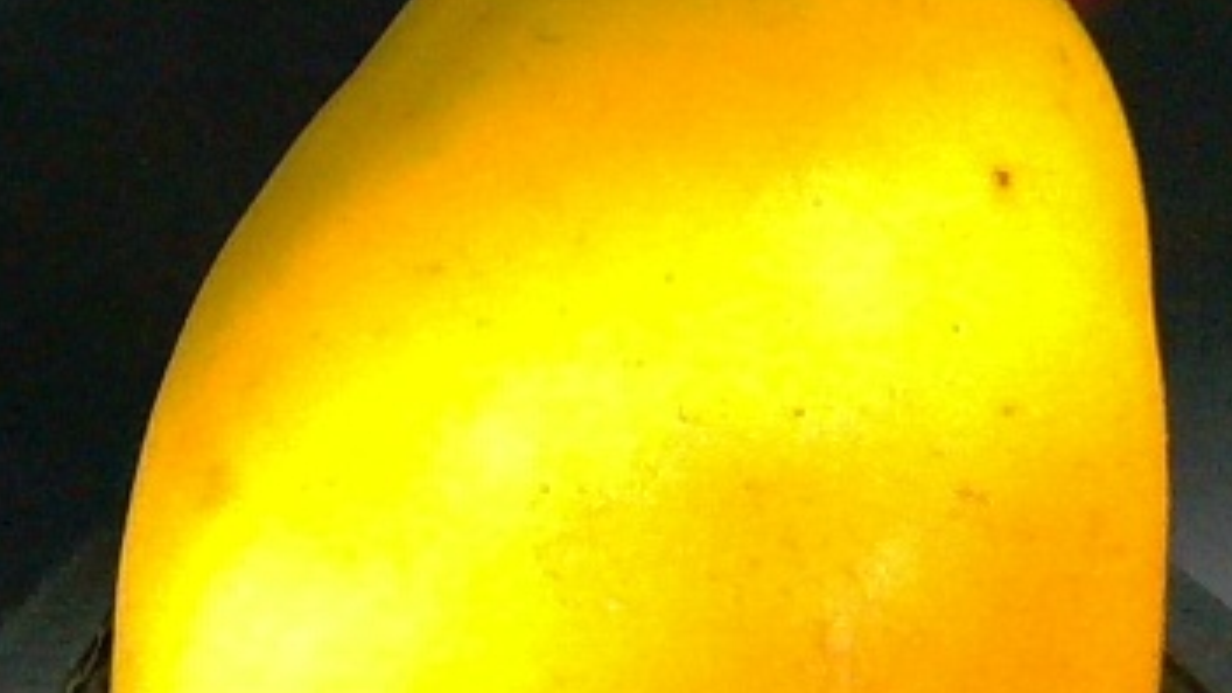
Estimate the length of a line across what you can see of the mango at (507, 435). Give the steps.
Physical span ≈ 5.5 cm
Edges: (148, 435), (1167, 435)
Span in the image = 1167 − 148 = 1019 px
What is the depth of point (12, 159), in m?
0.299
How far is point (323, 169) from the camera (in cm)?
7.6
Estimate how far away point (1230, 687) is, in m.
0.074
